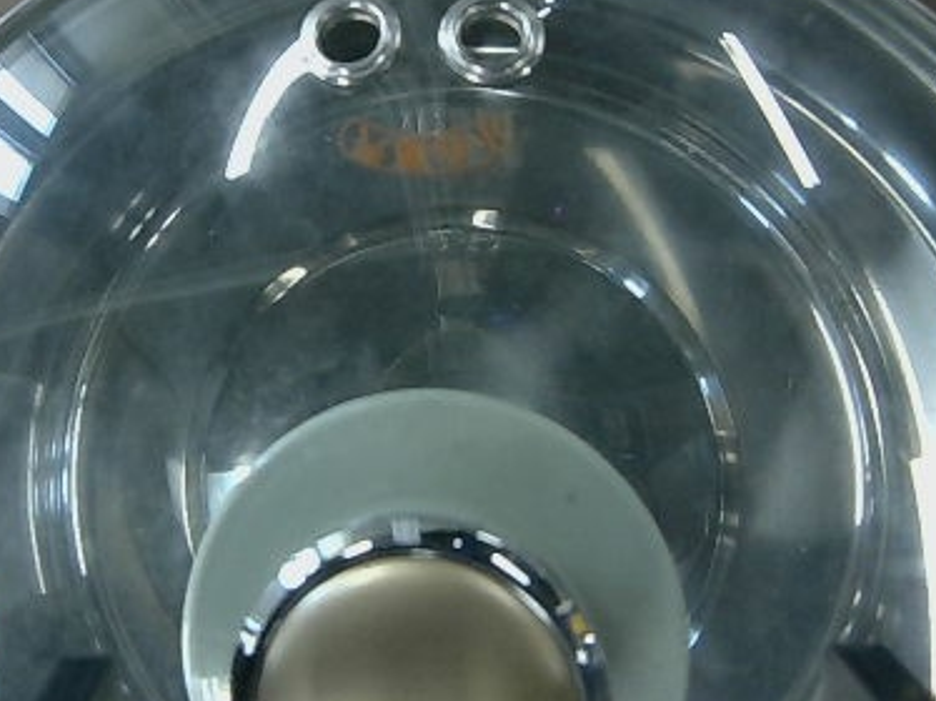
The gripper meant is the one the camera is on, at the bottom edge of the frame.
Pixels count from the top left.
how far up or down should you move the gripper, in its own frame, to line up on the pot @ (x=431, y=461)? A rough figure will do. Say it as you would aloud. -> three centimetres up
